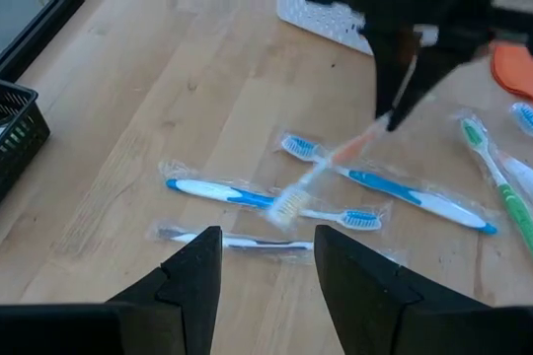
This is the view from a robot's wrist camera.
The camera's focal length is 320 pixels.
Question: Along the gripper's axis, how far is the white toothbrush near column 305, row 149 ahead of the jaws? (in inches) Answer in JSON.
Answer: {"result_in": 7}

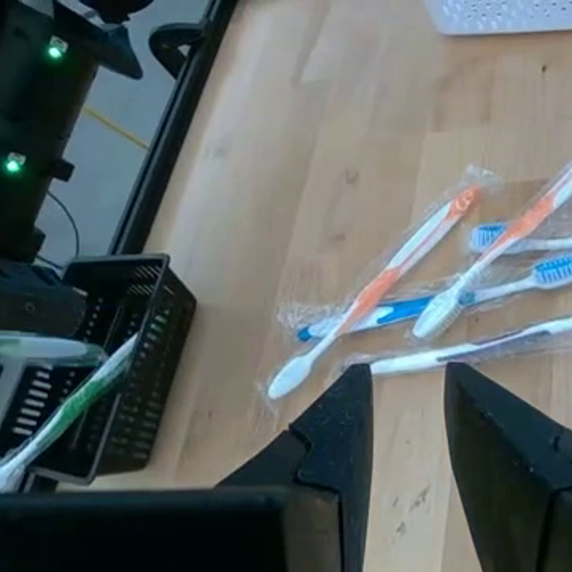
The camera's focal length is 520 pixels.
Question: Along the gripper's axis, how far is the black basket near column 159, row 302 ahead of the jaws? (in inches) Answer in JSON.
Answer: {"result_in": 9}

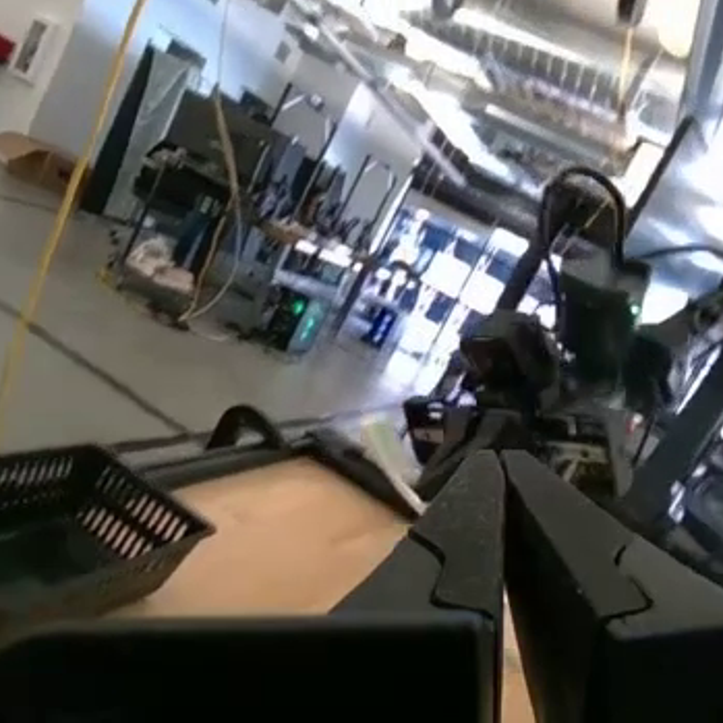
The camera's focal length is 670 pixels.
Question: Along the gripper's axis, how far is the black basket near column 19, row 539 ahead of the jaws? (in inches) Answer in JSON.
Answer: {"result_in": 10}

